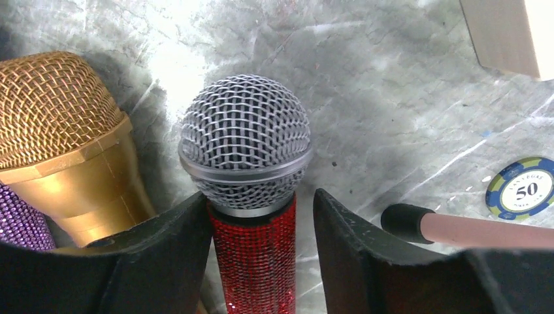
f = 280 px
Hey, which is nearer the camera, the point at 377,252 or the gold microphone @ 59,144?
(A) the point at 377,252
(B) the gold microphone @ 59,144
A

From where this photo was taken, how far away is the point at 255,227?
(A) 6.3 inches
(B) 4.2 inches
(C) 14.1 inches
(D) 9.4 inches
B

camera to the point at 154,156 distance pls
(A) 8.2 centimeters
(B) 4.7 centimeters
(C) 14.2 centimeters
C

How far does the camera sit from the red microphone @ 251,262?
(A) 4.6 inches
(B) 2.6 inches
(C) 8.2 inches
A

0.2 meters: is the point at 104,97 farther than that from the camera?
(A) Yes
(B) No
B

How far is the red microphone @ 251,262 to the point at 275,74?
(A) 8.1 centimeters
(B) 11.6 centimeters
A

